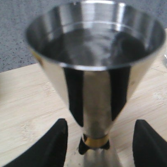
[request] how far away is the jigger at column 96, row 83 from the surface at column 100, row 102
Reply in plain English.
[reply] The distance from the surface at column 100, row 102 to the jigger at column 96, row 83 is 0.4 in.
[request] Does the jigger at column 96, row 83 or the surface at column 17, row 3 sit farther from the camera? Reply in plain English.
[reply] Between the jigger at column 96, row 83 and the surface at column 17, row 3, the object deeper in the scene is the surface at column 17, row 3.
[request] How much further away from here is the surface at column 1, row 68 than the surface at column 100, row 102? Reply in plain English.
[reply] Taking the surface at column 100, row 102 as the reference, the surface at column 1, row 68 is farther away by 7.8 in.
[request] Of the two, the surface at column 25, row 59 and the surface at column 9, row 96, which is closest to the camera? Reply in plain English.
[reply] Between the surface at column 25, row 59 and the surface at column 9, row 96, the lens is nearest to the surface at column 9, row 96.
